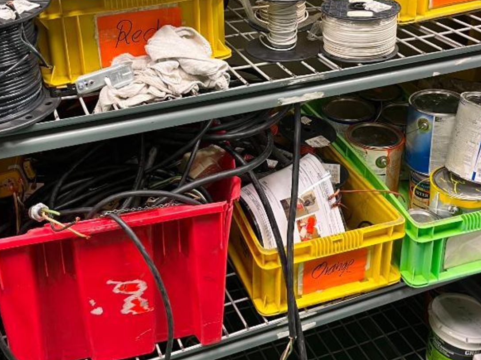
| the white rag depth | 1.5 meters |
